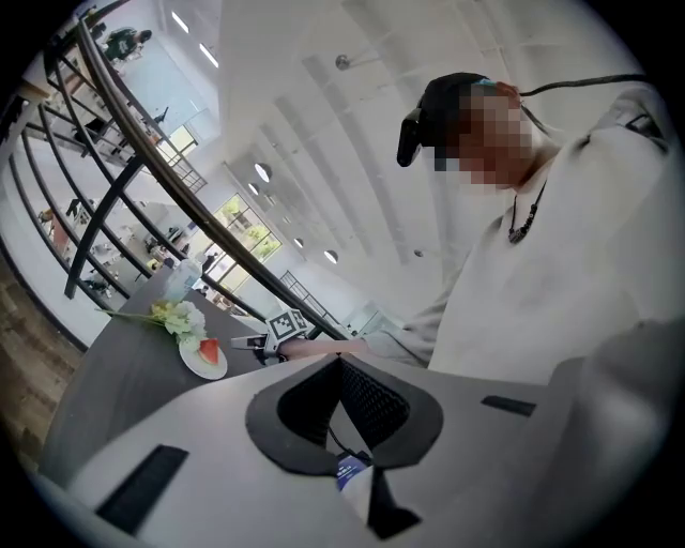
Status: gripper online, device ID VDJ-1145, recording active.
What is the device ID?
VDJ-1145

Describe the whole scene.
A person in a light sweatshirt, with a black device on their head and a dark necklace, sits or stands at a dark table beside a curved metal railing. On the table are a white plate with a red wedge-shaped item and some pale flowers, near a hand-held device with a black and white square marker. Beyond the railing is a bright, open space with people, windows and ceiling lights, and the gripper's dark jaws are in the foreground.

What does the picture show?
A fisheye view from a gripper shows a person with a head-mounted device reaching over a table with a plate and flowers, next to a railing above a large bright room.

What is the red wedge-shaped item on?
The red wedge-shaped item is on a white plate.

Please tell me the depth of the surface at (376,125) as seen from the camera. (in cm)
216 centimeters.

